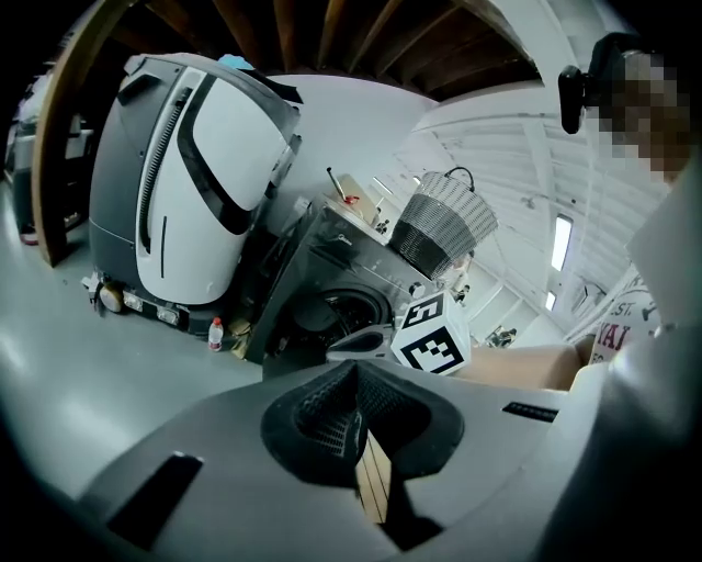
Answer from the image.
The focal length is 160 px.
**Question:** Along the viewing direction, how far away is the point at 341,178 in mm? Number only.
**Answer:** 1597

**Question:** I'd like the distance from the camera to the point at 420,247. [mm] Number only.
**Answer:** 671

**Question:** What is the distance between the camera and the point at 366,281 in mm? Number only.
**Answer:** 574

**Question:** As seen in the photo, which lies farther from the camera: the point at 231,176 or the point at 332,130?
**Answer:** point at 332,130

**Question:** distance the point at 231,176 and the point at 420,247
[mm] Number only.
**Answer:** 733

